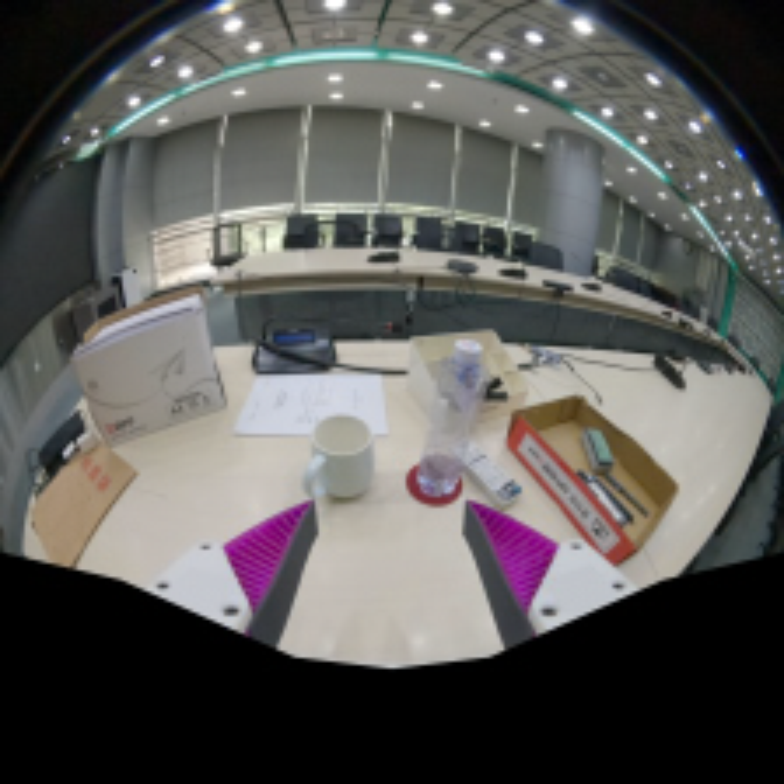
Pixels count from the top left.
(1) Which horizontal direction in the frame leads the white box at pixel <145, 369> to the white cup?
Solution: right
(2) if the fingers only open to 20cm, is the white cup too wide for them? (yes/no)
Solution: No
